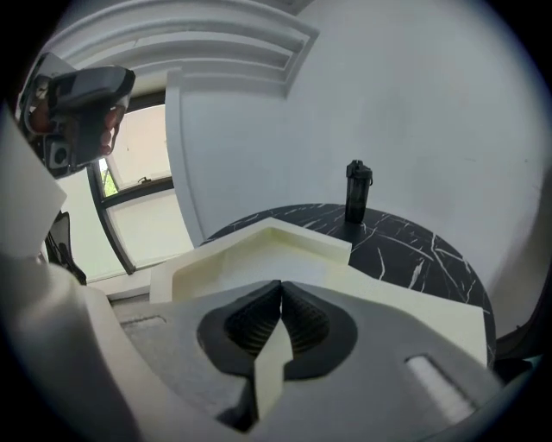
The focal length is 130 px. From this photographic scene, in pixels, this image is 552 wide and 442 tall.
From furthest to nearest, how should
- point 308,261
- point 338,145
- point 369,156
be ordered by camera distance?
point 338,145 > point 369,156 > point 308,261

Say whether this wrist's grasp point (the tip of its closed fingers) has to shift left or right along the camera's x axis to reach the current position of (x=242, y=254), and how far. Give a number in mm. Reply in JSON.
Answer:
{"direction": "left", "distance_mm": 69}

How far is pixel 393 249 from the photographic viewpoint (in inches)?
10.76

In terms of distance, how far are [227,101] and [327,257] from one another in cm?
132.1

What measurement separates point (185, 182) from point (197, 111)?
0.58m

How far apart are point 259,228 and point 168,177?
1315 mm

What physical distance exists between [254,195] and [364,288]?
3.695ft

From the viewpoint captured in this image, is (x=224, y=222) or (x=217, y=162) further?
(x=224, y=222)

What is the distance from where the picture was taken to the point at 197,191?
96.2 cm

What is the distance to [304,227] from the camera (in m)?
0.44

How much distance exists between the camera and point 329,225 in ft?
1.43

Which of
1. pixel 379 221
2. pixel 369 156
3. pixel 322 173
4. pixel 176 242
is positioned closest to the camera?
pixel 379 221

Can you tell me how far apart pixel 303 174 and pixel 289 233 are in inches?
37.16

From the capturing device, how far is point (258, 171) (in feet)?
3.77

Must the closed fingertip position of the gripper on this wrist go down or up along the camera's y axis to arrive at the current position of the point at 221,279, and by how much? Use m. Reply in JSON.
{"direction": "down", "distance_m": 0.067}

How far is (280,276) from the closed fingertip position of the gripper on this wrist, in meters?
0.14

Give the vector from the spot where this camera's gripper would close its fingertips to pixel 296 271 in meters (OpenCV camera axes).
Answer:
(0.044, 0.052, 0.136)

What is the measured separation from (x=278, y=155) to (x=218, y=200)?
69.4cm

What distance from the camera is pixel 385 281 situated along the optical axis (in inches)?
7.60

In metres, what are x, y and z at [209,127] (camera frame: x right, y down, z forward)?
(-0.545, -0.724, 0.852)

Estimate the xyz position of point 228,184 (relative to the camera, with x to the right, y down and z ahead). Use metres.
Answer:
(-0.422, -0.287, 1.062)

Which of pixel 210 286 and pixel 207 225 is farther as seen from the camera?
pixel 207 225

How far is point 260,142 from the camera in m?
1.08

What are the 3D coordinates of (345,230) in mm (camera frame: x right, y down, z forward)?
(220, 43, 393)

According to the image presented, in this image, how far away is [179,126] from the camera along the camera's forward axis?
2.374 feet

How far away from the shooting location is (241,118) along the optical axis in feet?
3.09

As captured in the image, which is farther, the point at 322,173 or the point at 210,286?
the point at 322,173
